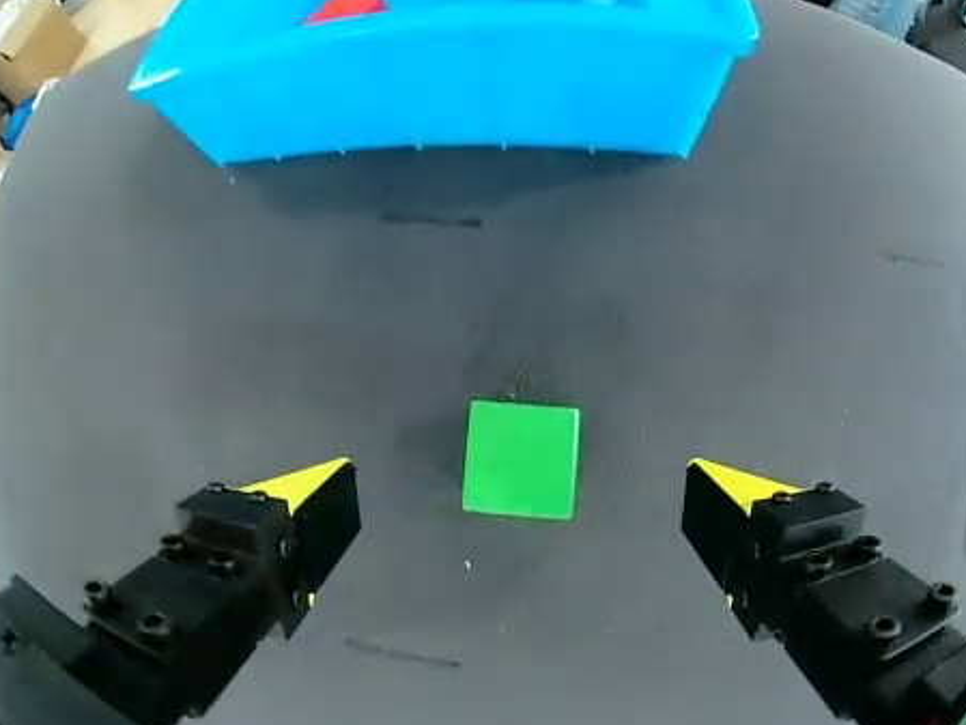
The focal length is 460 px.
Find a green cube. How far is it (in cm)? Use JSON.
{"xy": [523, 457], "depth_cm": 11.2}
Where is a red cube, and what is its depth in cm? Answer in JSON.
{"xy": [345, 9], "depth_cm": 15.5}
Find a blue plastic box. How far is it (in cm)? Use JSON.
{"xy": [446, 110], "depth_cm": 14.6}
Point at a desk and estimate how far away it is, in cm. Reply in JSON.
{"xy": [844, 325], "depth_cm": 14.6}
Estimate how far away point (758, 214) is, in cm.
15.9
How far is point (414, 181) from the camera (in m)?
0.164
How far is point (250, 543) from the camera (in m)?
0.056
